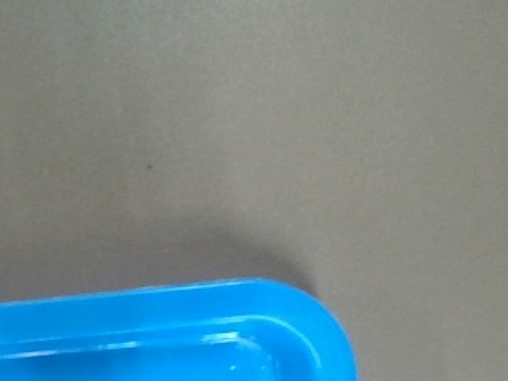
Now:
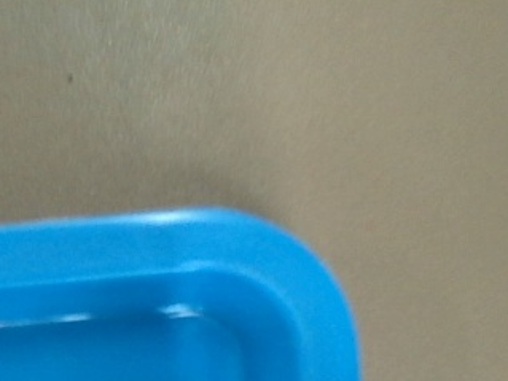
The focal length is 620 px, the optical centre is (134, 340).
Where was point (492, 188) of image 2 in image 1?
[466, 243]
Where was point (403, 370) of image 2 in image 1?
[395, 377]
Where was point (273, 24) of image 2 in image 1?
[301, 122]
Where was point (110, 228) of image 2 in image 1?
[186, 293]
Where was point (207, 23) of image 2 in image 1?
[252, 122]
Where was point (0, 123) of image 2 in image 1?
[99, 200]
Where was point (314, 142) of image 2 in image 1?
[331, 211]
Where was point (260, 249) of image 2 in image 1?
[289, 306]
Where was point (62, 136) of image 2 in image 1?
[145, 209]
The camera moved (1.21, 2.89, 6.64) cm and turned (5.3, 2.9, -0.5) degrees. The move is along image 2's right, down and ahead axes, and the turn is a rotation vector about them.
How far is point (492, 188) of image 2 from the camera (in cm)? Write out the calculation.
Same point in image 1: (466, 243)
Lens distortion: small
Without the rotation = (466, 243) rotated by (-5.3, -2.9, 0.5) degrees = (424, 305)
Parallax in y = 305 - 188 = 117 px
Pixels from centre = 305 - 340 = -35 px
Depth = (focal length * move down - pixels from centre * move ahead) / parallax = (620 * 2.89 - (-35) * 6.64) / 117 = (1791.8 - (-232.4)) / 117 = 2024.2 / 117 = 17.3 cm
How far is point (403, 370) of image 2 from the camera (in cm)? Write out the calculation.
Same point in image 1: (395, 377)
Lens distortion: small
Without the rotation = (395, 377) rotated by (-5.3, -2.9, 0.5) degrees = (361, 436)
Parallax in y = 436 - 370 = 66 px
Pixels from centre = 436 - 340 = 96 px
Depth = (focal length * move down - pixels from centre * move ahead) / parallax = (620 * 2.89 - 96 * 6.64) / 66 = (1791.8 - 637.44) / 66 = 1154.36 / 66 = 17.5 cm
